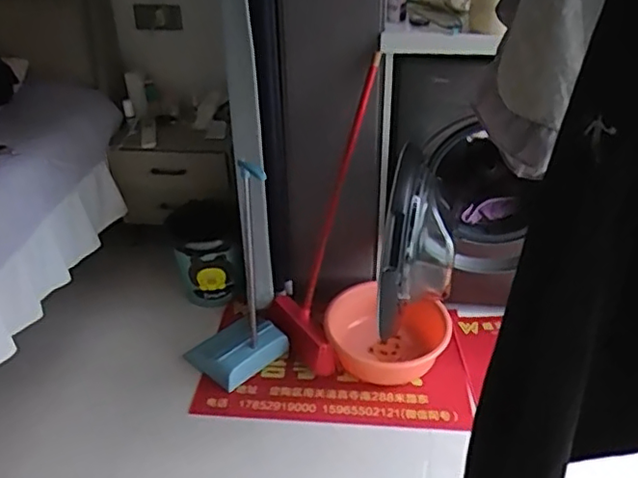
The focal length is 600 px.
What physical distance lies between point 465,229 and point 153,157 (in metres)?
1.107

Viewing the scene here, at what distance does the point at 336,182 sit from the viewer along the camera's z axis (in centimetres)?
179.7

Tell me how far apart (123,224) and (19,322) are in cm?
59.9

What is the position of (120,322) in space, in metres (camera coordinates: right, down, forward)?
(-0.621, 0.261, 1.908)

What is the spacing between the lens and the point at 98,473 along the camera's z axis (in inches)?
61.89

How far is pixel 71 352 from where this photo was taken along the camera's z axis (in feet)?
5.729

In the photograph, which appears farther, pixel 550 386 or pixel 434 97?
pixel 434 97

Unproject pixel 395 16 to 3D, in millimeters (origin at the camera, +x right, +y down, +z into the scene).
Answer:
(216, -627, 1697)

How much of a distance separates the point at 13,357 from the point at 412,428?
108.5 cm

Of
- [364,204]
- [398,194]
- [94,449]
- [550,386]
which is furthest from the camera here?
[364,204]

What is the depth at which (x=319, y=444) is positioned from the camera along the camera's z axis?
165.2 cm

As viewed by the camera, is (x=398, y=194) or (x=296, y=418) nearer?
(x=398, y=194)

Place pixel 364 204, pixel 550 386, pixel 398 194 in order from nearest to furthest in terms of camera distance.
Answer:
pixel 550 386 < pixel 398 194 < pixel 364 204

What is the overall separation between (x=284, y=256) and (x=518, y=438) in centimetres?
152.9

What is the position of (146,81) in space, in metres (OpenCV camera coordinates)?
(-0.663, -0.604, 2.320)

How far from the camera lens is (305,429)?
1.687 metres

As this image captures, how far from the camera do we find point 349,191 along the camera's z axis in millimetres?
1854

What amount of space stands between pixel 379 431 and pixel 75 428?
0.814 m

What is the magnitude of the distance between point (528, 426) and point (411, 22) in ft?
4.659

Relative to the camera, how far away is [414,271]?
1.543m

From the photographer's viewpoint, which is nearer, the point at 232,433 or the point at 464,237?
the point at 232,433

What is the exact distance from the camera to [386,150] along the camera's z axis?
1.798 m

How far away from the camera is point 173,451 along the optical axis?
164.5 centimetres
